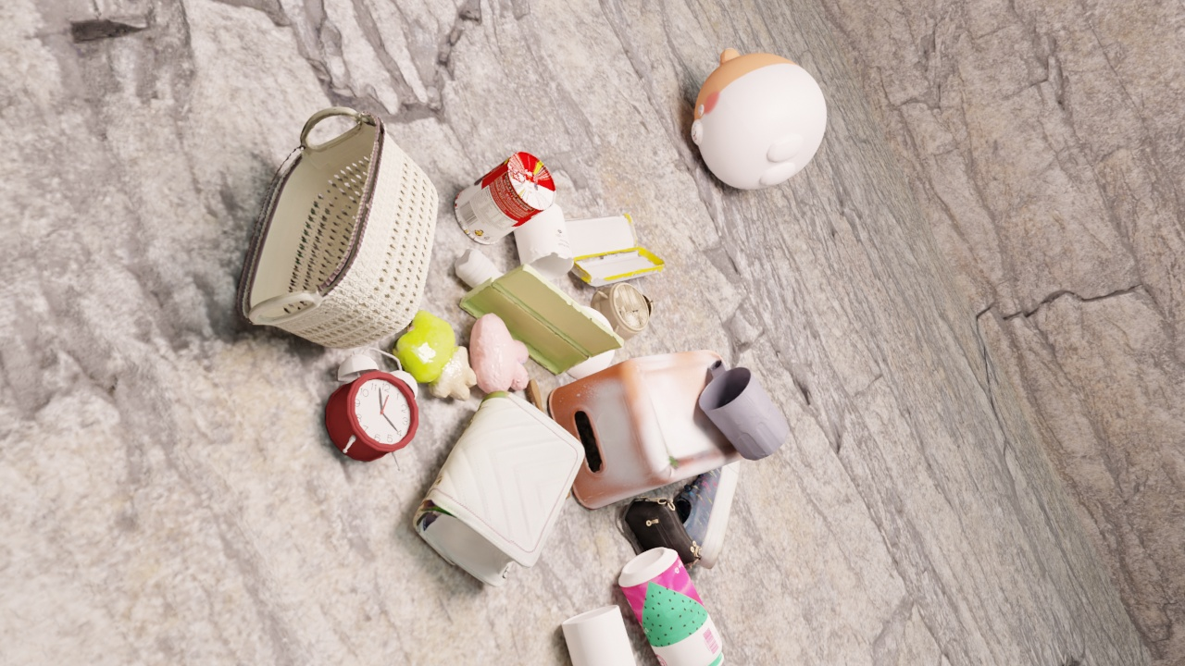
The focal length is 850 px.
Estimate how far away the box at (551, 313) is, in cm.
112.5
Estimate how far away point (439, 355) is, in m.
1.010
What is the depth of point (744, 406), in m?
1.139
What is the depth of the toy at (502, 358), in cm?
110.9
